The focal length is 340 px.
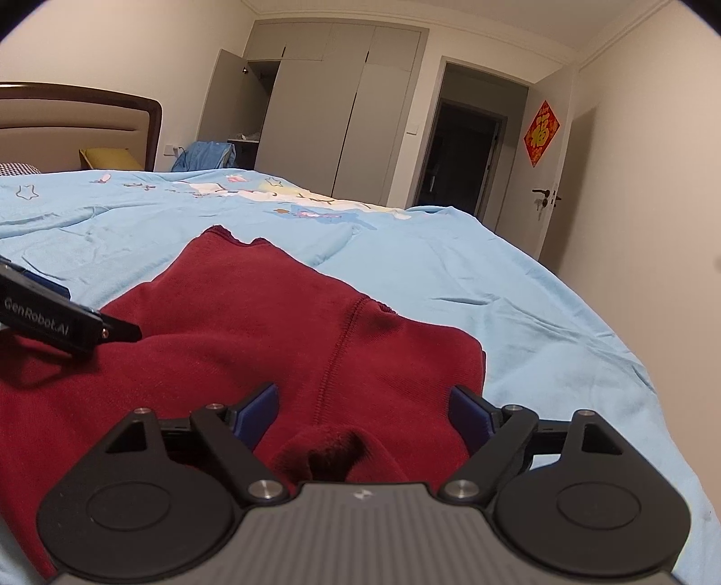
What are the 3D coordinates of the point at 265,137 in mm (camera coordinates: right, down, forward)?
(-942, -1662, 2761)

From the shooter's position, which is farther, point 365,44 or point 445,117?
point 445,117

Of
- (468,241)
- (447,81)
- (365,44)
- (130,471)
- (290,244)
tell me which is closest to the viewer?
(130,471)

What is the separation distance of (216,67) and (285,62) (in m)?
0.671

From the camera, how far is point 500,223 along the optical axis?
2.636 meters

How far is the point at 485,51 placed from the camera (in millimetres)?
2168

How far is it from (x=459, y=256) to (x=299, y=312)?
0.445m

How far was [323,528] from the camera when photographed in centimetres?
4.7

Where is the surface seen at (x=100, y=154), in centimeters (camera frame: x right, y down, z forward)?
(-150.1, -90.0, 129.0)

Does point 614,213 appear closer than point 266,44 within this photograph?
Yes

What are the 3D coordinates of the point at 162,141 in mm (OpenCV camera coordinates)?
(-1664, -1413, 2122)

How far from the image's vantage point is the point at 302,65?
2477 millimetres

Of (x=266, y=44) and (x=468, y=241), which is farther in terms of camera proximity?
(x=266, y=44)

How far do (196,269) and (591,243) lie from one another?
227.3 cm

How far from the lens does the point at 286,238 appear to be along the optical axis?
502 mm

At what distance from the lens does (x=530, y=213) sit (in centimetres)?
206.5

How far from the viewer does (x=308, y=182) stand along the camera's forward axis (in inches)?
111.98

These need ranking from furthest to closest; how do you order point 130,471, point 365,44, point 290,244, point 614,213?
point 365,44, point 614,213, point 290,244, point 130,471

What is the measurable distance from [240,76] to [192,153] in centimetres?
109.3

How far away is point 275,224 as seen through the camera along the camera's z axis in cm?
60.0

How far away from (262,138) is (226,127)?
47.5cm

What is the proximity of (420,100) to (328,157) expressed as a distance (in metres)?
0.972

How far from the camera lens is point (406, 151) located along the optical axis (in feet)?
8.638
